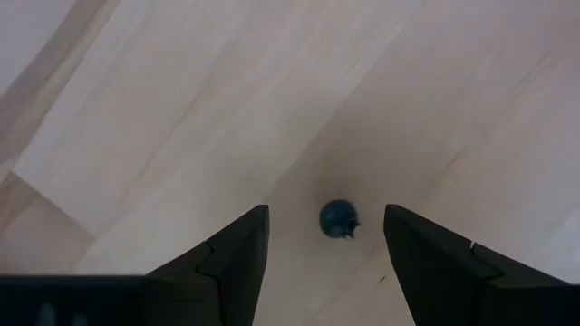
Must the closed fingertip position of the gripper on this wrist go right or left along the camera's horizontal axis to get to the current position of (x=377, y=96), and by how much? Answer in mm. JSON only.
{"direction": "right", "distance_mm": 22}

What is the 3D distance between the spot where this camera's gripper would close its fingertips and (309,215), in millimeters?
9

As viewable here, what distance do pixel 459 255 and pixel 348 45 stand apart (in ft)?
0.264

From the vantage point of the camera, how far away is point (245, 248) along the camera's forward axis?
0.073 meters

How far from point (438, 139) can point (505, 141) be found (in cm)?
2.5

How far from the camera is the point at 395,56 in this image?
0.359 ft

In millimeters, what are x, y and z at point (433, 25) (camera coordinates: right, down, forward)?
(52, -52, 108)

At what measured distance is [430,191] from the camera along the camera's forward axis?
11.4 centimetres

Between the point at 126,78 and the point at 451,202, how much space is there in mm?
137

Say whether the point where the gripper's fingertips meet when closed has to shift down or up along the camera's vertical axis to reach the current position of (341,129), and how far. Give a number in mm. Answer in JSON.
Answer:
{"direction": "up", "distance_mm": 33}

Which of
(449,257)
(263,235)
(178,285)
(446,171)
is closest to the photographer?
(178,285)

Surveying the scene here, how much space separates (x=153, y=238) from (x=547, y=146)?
0.160 meters

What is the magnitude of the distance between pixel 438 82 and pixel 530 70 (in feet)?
0.111

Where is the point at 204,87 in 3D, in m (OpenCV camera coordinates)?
(-0.034, -0.031, 0.114)

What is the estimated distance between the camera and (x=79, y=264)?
0.124 meters

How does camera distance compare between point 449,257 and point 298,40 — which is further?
point 298,40

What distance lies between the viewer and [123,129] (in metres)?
0.117

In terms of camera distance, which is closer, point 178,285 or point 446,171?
point 178,285

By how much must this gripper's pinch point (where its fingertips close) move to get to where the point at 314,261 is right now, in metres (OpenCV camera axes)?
(-0.001, 0.020, 0.010)

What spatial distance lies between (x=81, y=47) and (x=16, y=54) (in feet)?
0.087

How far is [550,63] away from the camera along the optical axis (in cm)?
10.7

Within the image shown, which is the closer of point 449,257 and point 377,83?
point 449,257

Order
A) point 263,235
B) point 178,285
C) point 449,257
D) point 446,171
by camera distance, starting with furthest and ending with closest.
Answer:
1. point 446,171
2. point 263,235
3. point 449,257
4. point 178,285

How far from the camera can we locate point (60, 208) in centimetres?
12.1

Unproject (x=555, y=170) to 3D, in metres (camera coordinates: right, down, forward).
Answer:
(0.101, 0.002, 0.111)

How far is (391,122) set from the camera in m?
0.112

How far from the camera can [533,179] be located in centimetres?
11.2
